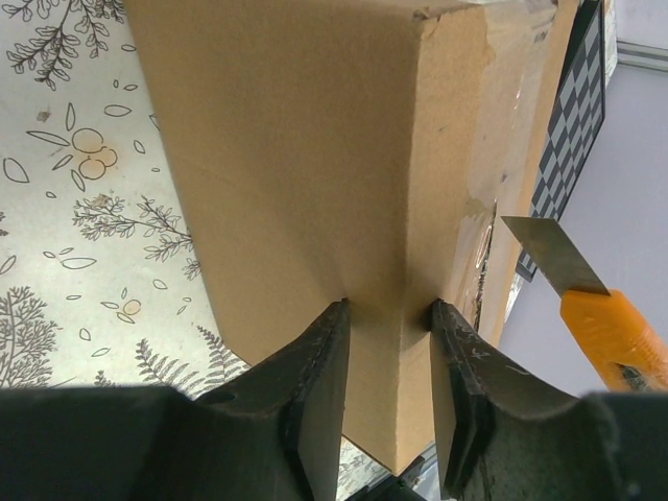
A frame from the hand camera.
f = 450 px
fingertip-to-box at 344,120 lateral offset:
1 cm to the left
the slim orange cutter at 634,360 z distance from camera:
14 cm
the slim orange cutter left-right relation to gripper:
Right
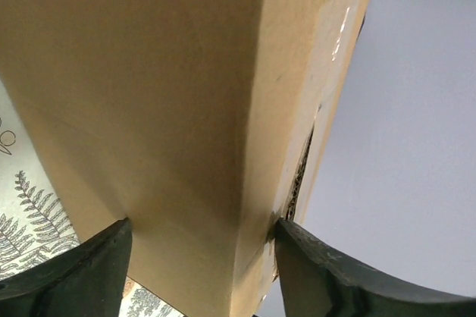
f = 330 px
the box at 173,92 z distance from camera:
8 cm
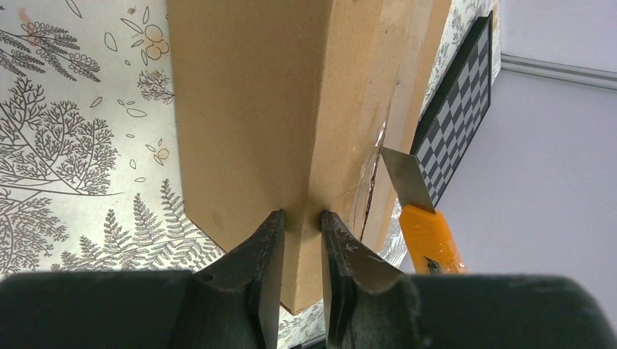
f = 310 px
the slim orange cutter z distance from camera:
15 cm
